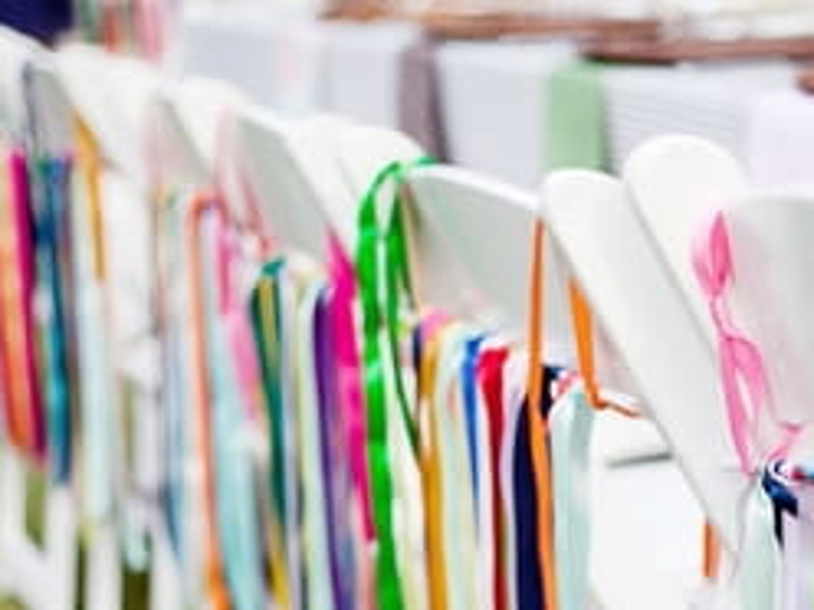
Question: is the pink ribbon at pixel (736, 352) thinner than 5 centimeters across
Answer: Yes.

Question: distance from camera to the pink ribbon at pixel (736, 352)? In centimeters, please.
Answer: 219.8

